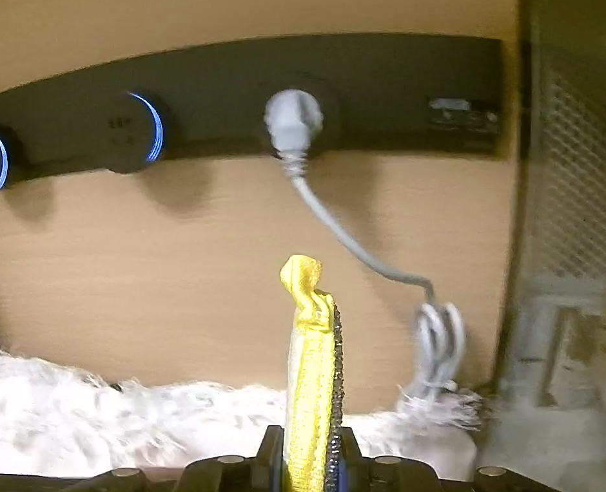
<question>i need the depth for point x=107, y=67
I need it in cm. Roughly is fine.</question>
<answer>34</answer>
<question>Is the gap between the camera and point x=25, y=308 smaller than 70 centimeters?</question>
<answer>Yep.</answer>
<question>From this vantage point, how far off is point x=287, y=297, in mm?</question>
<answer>397</answer>
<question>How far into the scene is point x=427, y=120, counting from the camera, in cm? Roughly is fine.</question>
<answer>33</answer>
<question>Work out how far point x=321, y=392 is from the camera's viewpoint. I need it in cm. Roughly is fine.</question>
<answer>11</answer>
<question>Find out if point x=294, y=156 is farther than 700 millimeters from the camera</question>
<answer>Nope.</answer>
